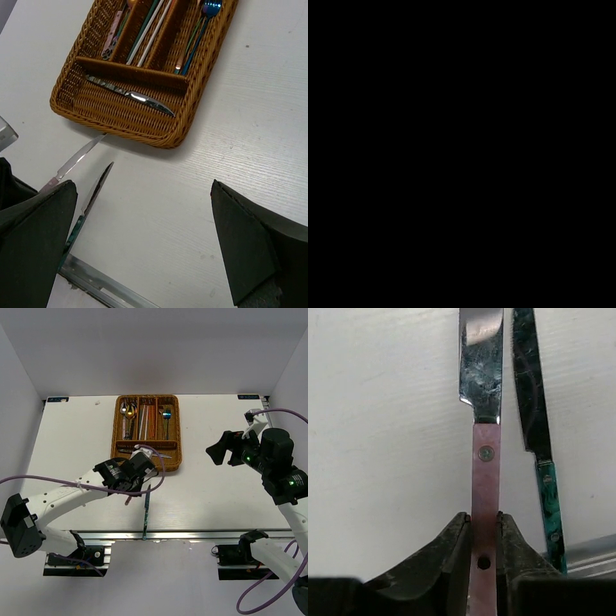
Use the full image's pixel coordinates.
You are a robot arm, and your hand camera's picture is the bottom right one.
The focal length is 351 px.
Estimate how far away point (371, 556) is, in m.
0.260
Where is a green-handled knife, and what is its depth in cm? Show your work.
Position in the image: (527, 380)
Edges: (520, 421), (547, 418)
Span in pixels = √((547 - 520)² + (421 - 418)²) = 27 px
Physical span ≈ 1.7 cm
Distance from the camera = focal length · physical span / span in pixels = 351 · 1.7 / 27 = 22.1 cm
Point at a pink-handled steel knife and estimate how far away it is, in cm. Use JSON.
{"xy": [486, 456], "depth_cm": 14.0}
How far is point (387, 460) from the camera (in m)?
0.232
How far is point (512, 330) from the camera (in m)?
0.204
